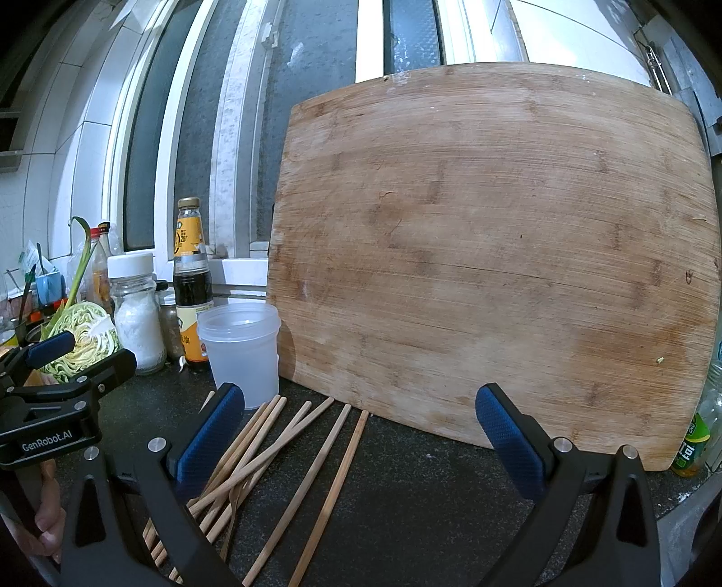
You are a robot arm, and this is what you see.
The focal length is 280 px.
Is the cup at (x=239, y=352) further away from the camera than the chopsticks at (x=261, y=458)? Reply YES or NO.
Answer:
YES.
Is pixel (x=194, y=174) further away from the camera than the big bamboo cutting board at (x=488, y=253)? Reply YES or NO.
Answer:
YES.
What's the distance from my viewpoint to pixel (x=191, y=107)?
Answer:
346 mm.
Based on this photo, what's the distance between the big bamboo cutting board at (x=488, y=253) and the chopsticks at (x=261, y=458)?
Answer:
254 mm.
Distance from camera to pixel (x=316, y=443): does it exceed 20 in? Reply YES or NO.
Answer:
NO.
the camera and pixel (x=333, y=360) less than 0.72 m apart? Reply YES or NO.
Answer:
YES.
